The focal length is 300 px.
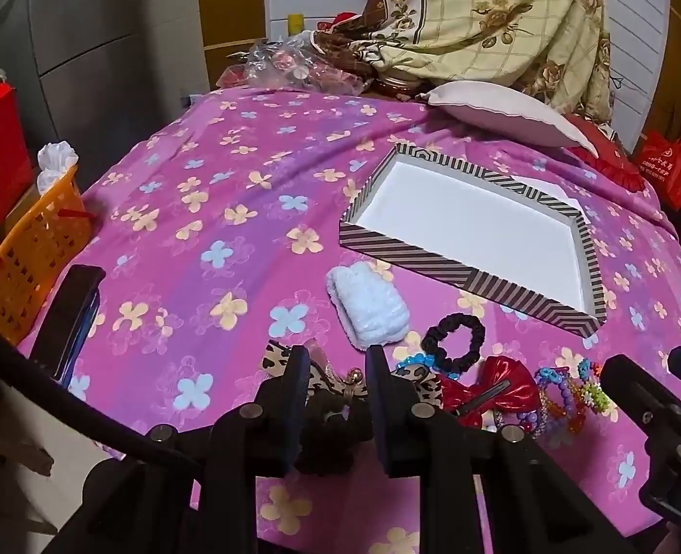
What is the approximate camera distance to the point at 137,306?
0.914ft

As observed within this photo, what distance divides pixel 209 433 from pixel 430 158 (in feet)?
1.529

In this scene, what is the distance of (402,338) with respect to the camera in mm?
251

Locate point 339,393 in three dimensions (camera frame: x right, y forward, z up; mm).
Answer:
(-1, 215, -89)

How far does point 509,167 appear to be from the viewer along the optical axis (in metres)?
0.498

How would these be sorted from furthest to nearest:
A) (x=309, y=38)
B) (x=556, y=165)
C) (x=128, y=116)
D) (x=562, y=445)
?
(x=128, y=116) → (x=309, y=38) → (x=556, y=165) → (x=562, y=445)

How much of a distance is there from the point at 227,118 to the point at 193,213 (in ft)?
1.180

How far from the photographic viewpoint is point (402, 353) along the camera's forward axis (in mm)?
259

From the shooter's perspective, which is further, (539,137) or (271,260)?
(539,137)

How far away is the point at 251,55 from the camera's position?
0.675 m

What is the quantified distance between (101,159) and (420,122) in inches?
48.84

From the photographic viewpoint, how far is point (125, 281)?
0.976ft

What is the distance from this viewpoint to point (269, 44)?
0.724 m

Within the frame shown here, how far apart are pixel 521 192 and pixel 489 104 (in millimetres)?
231

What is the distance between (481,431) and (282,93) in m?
0.877

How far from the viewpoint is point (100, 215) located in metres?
0.387

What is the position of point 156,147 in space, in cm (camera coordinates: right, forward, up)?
(-40.8, 52.3, 28.8)

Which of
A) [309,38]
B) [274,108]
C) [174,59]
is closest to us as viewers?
[274,108]

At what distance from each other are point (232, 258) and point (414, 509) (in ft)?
1.011

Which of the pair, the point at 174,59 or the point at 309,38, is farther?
the point at 174,59

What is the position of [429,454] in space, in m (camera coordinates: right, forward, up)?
(0.022, 0.060, -0.043)

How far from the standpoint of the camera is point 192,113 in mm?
619

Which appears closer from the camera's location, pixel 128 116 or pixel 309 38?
pixel 309 38
